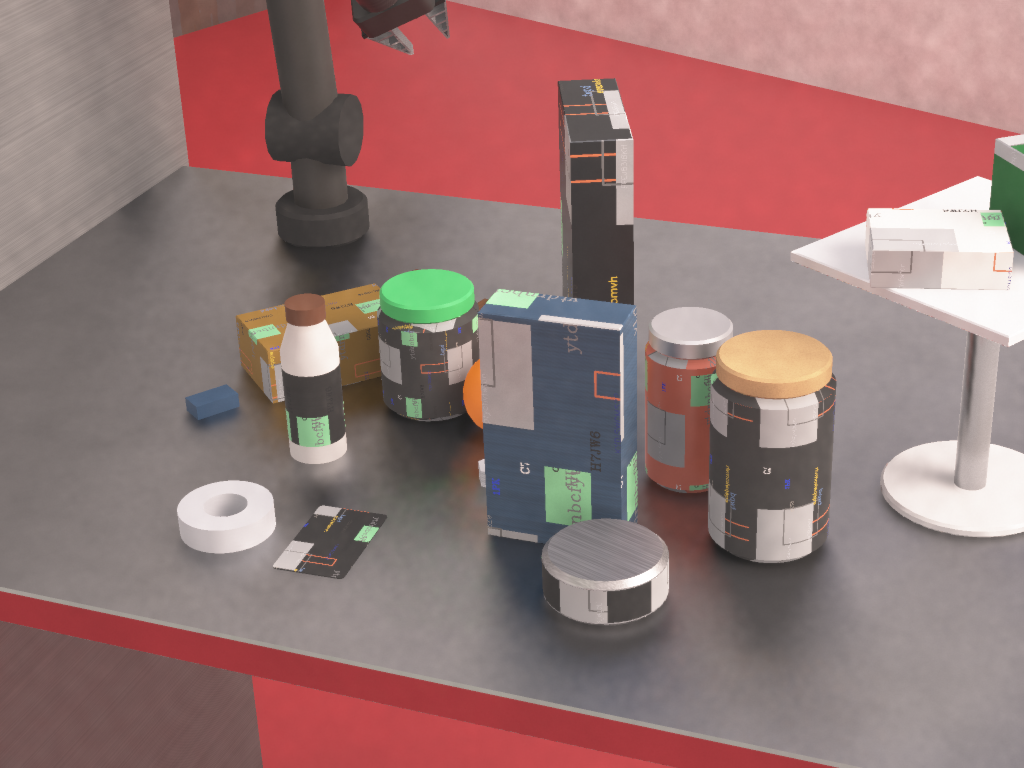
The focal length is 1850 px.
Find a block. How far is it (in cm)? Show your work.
Location: (212, 402)
Opposite edges: (187, 410), (237, 393)
Apparent span = √((237 − 187)² + (410 − 393)²) = 53 px
Physical span ≈ 4.2 cm
Depth = focal length × physical span / apparent span = 1850 × 4.2 / 53 = 146.6 cm
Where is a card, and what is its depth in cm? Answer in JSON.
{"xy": [330, 542], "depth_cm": 131.5}
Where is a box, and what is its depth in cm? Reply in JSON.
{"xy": [596, 192], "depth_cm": 144.0}
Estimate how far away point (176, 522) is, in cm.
134.7
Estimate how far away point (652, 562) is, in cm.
121.6
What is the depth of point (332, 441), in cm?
141.2
